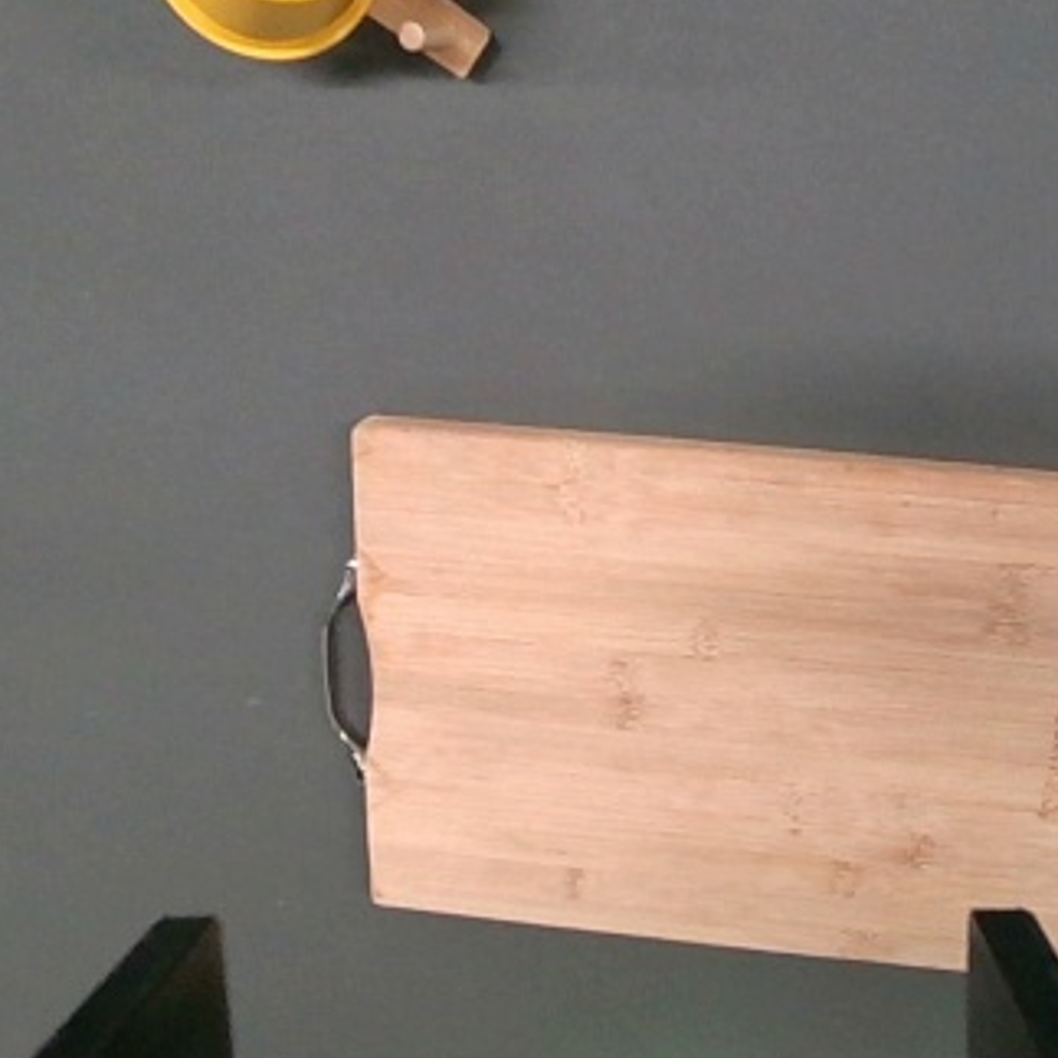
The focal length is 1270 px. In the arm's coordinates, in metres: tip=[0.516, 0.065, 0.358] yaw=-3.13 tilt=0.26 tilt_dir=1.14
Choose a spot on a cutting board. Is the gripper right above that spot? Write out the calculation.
Cutting board: at (712, 696)
Spot straight below the gripper: (756, 380)
Gap right in the picture ≈ -0.019 m
Gap up in the picture ≈ -0.135 m
Picture right, in the arm's axes = (cos(yaw), sin(yaw)) = (cos(-3.13), sin(-3.13)) = (-1.000, -0.012)
Picture up, in the arm's axes = (-sin(yaw), cos(yaw)) = (0.012, -1.000)
Move = gap right · picture right + gap up · picture up = -0.019 · (-1.000, -0.012) + (-0.135) · (0.012, -1.000) = (0.017, 0.135) m
Target = tip + move = (0.516, 0.065) + (0.017, 0.135) = (0.533, 0.200) m
Length of the move = √(0.017² + 0.135²) = 0.136 m
Lined up (within 0.02 m)? 0.136 ≥ 0.02, so no
